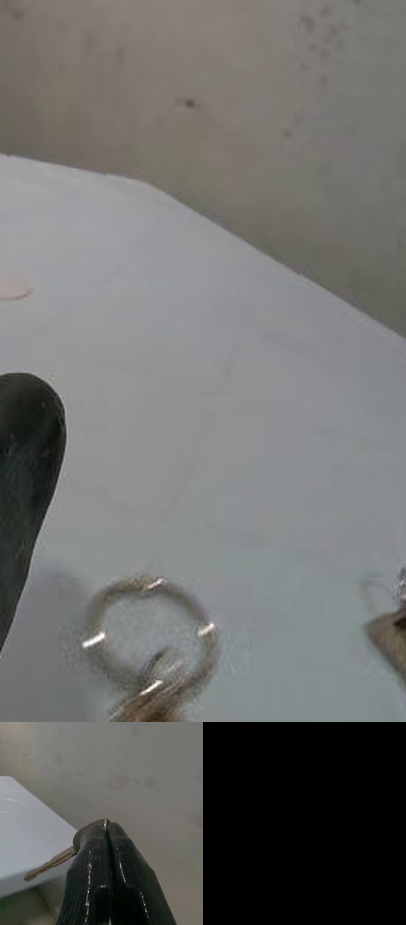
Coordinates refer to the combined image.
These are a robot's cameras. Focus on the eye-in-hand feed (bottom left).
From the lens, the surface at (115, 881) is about sixty-two millimetres away.
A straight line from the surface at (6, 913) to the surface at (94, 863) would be one thousand four millimetres long.
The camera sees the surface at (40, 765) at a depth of eight hundred fifty-seven millimetres.
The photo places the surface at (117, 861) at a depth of sixty-six millimetres.
